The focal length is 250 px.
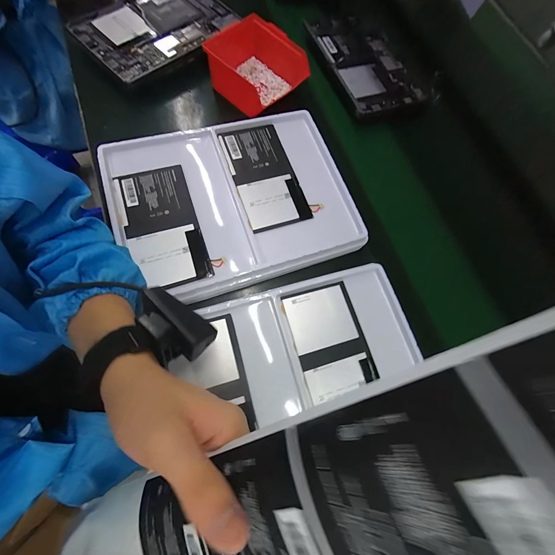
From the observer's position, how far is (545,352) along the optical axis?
0.071 m

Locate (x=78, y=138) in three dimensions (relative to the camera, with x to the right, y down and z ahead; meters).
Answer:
(-0.499, -0.349, 0.641)

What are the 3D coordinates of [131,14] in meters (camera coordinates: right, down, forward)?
(-0.256, -0.461, 0.448)

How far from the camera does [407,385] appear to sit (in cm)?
9.3

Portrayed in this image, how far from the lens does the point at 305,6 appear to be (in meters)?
0.543

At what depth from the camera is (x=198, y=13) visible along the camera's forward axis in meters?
0.473

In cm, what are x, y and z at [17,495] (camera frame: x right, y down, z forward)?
(-23.4, 19.6, 23.0)

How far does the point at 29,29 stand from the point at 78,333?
693mm

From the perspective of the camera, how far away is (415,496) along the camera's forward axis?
3.34 inches

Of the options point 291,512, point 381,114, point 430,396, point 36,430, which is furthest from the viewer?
point 381,114

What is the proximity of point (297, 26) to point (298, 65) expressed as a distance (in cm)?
21.0

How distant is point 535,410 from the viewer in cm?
7.1

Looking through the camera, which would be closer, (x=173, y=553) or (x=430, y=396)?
(x=430, y=396)

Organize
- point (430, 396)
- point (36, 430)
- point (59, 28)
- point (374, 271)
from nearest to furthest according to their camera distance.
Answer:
point (430, 396)
point (36, 430)
point (374, 271)
point (59, 28)

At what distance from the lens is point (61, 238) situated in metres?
0.253

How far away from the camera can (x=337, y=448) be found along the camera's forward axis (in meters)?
0.105

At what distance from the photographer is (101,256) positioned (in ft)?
0.836

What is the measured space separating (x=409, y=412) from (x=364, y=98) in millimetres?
559

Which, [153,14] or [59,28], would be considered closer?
[153,14]

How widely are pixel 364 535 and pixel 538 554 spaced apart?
2.00 inches

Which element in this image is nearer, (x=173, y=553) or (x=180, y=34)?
(x=173, y=553)

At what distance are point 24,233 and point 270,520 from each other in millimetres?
300

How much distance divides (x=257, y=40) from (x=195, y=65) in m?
0.121
